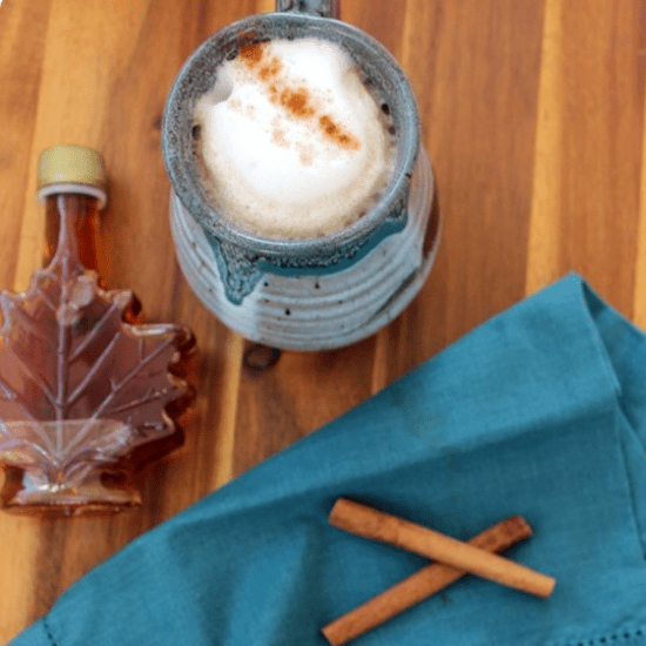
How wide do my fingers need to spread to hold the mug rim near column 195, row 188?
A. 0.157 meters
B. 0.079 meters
B. 0.079 meters
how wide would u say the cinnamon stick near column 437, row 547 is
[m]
0.009 meters
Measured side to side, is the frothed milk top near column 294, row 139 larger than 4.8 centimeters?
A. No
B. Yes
B. Yes
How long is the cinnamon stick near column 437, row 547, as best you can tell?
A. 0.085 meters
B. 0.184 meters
A. 0.085 meters
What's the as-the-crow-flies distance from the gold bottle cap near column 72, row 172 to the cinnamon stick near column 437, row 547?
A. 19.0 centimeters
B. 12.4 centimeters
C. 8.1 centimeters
A. 19.0 centimeters
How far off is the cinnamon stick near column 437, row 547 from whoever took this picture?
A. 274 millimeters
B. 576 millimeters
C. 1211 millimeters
B. 576 millimeters
